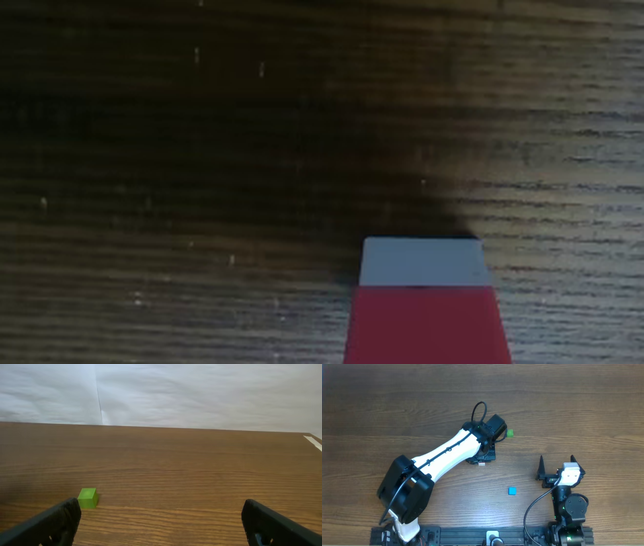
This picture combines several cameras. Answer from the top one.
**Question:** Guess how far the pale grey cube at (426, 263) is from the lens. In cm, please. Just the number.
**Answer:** 12.9

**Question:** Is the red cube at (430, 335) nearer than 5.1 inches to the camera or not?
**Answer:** Yes

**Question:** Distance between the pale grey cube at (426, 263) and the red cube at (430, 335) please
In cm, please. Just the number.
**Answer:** 2.7

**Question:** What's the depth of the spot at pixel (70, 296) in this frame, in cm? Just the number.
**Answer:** 15.2

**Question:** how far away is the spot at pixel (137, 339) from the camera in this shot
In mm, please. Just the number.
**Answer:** 154

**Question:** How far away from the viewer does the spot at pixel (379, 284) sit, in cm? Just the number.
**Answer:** 12.1

